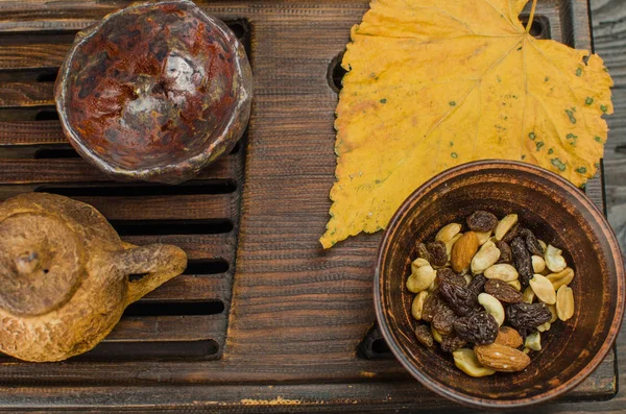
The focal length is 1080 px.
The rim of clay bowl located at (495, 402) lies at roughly 40.0 centimeters from the camera.
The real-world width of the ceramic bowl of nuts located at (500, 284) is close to 10.1 centimeters.
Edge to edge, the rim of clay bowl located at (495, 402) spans 9.3 centimeters.
